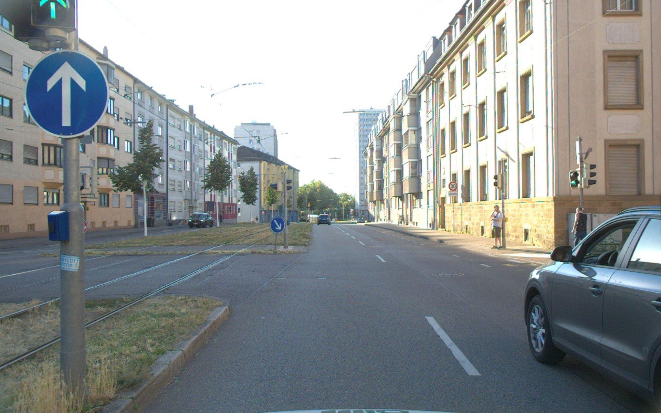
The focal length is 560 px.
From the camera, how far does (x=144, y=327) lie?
6729 mm

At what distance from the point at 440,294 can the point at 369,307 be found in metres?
2.15

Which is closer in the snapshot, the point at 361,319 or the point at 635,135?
the point at 361,319

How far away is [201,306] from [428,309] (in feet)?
11.4

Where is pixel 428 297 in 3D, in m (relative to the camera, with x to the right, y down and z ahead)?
(1.66, 1.60, 9.92)

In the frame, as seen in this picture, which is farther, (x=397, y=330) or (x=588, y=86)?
(x=588, y=86)

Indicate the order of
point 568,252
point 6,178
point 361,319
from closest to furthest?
point 568,252, point 361,319, point 6,178

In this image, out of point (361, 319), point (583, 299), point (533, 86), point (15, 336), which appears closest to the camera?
point (583, 299)

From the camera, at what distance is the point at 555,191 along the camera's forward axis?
22.0 metres

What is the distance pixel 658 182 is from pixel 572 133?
3.89 metres

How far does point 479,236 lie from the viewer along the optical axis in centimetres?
3064

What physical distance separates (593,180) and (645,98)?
380 centimetres

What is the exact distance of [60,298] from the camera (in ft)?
30.3

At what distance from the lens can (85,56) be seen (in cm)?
389

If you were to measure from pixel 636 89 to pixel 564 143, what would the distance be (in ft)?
12.0

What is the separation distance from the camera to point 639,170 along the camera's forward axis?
22.1 m

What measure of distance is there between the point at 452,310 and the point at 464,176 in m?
27.7

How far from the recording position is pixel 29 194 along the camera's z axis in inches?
1553

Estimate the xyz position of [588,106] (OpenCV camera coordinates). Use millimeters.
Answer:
(9984, -3652, 21963)

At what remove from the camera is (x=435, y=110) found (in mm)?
42659

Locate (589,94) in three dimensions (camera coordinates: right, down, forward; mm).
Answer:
(10000, -4097, 21956)

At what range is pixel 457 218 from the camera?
36601 millimetres

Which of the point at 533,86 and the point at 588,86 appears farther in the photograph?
the point at 533,86
